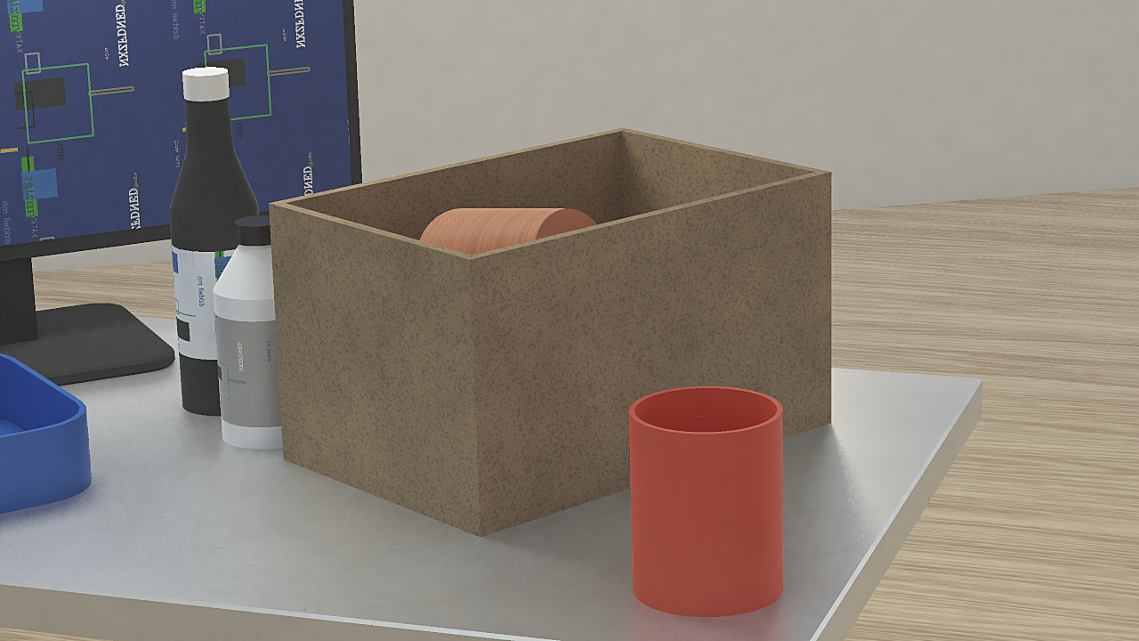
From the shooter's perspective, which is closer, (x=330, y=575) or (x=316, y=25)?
(x=330, y=575)

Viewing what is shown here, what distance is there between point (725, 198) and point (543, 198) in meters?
0.20

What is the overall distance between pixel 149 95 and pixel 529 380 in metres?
0.51

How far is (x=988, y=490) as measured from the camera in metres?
3.48

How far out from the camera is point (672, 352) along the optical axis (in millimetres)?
1701

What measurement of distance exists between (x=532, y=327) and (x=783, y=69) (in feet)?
10.69

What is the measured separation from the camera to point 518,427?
1.63m

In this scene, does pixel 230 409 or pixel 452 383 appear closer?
pixel 452 383

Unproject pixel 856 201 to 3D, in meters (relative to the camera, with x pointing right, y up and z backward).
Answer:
(0.514, 0.213, -4.918)

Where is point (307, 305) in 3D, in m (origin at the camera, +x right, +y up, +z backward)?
(-0.164, 0.009, -1.714)

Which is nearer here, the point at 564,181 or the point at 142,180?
the point at 564,181

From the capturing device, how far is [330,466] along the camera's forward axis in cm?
173.1

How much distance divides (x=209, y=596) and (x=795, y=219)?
1.508ft

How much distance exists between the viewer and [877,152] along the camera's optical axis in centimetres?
490.1

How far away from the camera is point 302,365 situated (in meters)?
1.73

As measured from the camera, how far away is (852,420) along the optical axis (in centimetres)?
181.7

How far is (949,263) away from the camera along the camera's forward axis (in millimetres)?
4541
